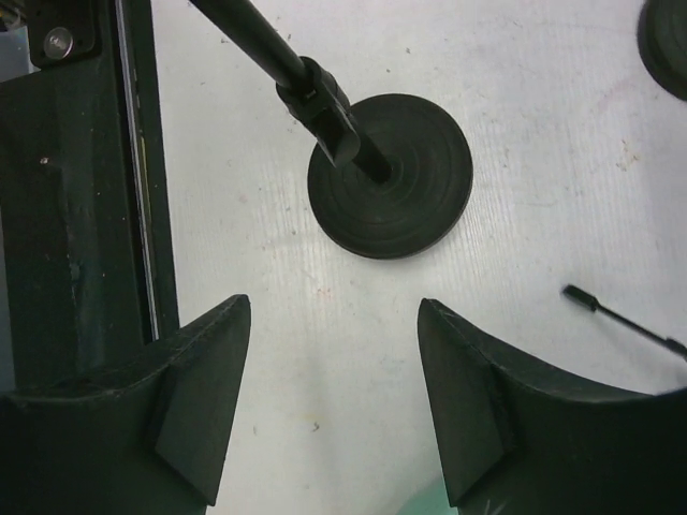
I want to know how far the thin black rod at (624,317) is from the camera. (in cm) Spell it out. twenty-eight centimetres
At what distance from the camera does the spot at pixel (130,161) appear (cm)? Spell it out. thirty-seven centimetres
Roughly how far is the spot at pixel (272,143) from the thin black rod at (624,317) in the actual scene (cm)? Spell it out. twenty-eight centimetres
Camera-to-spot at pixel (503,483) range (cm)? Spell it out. eight centimetres
